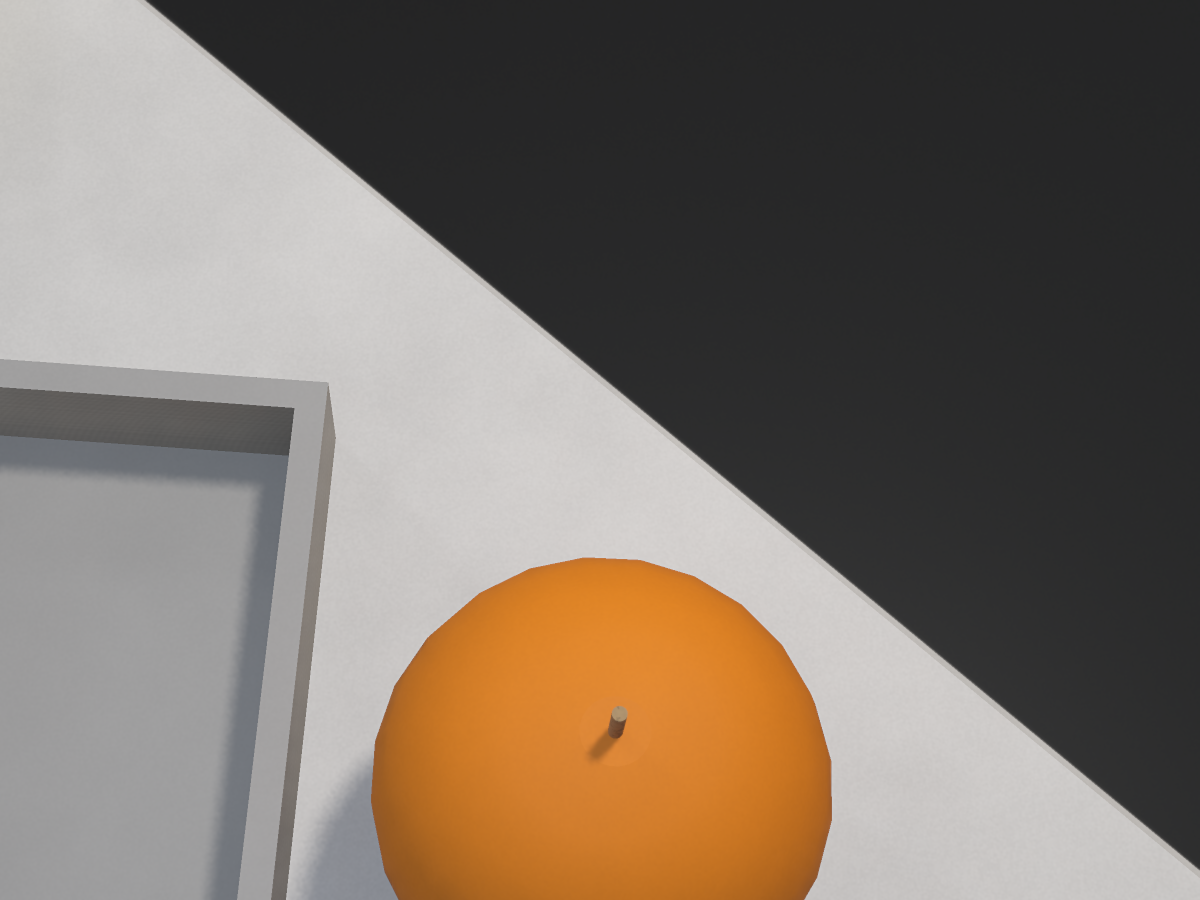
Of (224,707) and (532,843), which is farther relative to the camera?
(224,707)

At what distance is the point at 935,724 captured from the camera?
428mm

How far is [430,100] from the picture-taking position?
1477 mm

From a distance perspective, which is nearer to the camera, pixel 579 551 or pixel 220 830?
pixel 220 830

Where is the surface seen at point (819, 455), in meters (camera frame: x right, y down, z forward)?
(0.142, 0.004, 1.392)

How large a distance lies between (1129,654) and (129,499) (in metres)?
1.019

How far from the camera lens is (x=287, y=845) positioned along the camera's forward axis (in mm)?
403

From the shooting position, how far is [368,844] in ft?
1.352

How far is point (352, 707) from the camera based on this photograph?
1.385ft

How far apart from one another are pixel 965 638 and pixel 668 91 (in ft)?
1.418

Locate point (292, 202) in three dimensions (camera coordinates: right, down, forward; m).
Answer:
(-0.066, -0.053, 0.465)

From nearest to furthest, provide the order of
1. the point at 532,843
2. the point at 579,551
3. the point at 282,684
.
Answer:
1. the point at 532,843
2. the point at 282,684
3. the point at 579,551

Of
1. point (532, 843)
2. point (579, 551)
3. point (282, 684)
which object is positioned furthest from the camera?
point (579, 551)

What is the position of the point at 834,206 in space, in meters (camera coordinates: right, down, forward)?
(0.159, -0.165, 1.464)

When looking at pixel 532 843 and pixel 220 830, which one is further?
pixel 220 830

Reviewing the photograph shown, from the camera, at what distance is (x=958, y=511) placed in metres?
1.382

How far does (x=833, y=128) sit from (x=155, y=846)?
1.147m

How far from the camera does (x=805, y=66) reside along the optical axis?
1506 mm

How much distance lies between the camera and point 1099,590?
4.484 ft

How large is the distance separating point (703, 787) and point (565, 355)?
0.438 ft

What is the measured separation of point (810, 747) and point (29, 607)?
16.0cm

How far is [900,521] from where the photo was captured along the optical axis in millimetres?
1377

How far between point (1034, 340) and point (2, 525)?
1.087m
